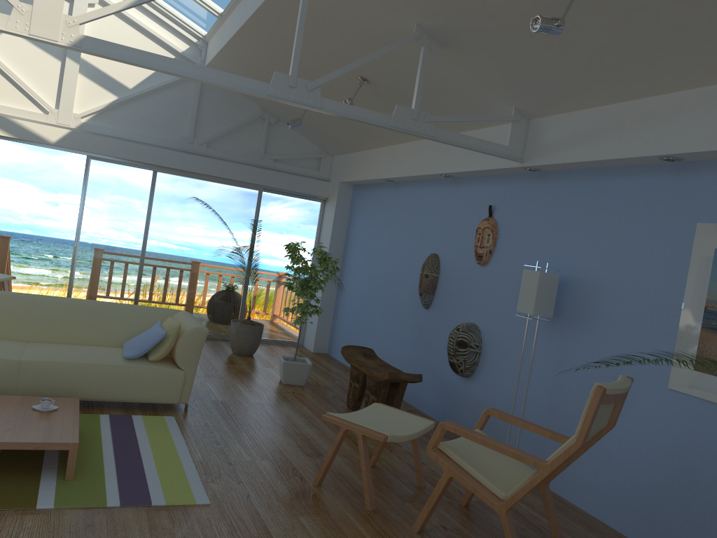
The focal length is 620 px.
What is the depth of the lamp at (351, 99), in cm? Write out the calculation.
Endpoints: (364, 77), (347, 104)
True span ≈ 27.9 cm
Apparent span = √((364 − 347)² + (104 − 77)²) = 32 px
Distance from the camera = focal length × true span ÷ apparent span = 620 × 27.9 ÷ 32 = 540.6 cm
